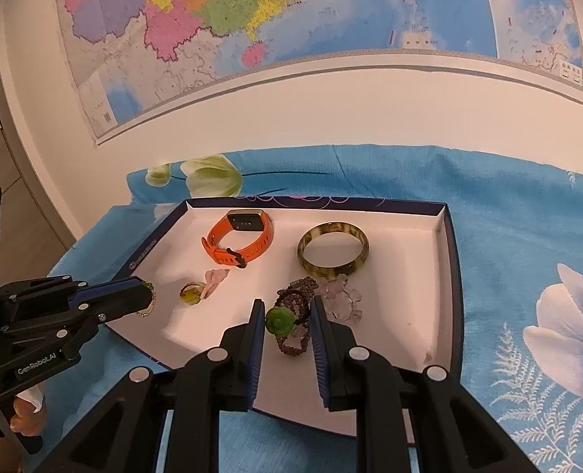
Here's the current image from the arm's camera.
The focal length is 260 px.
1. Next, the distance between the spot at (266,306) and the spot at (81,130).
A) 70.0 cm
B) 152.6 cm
A)
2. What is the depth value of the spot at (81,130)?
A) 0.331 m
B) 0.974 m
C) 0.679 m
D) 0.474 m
D)
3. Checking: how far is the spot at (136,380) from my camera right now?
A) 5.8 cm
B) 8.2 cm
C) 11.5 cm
A)
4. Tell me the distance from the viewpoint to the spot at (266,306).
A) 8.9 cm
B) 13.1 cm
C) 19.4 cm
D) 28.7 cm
C)
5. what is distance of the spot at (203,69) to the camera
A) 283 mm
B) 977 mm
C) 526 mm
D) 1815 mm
A)
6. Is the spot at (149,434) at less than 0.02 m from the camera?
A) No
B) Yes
A)
